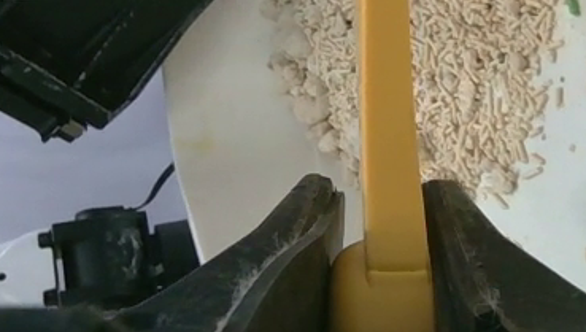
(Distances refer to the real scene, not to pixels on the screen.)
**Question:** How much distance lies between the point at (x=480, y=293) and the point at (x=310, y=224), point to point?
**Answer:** About 1.5 in.

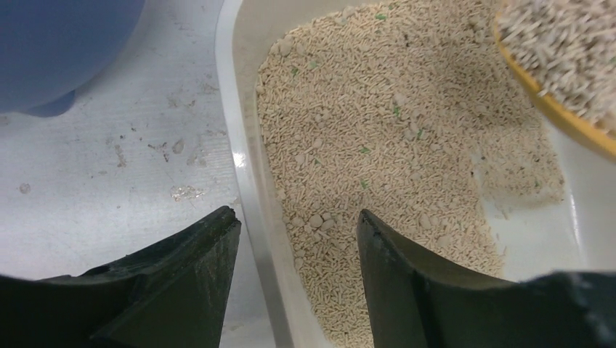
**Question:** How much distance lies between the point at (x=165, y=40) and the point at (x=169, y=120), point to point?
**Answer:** About 2.3 in.

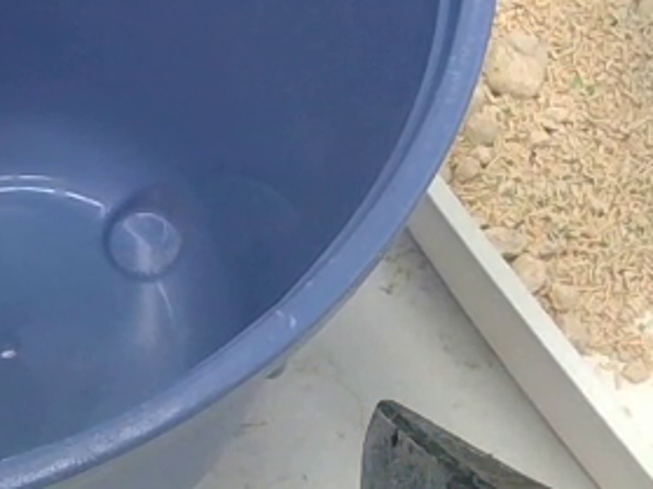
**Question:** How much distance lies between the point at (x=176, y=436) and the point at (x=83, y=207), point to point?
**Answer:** About 12.3 in.

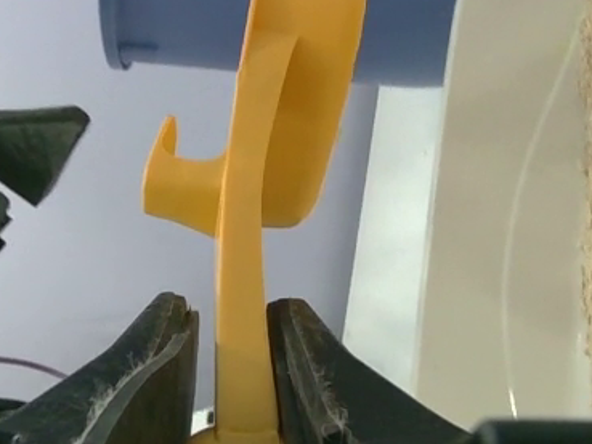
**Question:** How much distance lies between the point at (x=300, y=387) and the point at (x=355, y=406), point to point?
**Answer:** About 0.4 in.

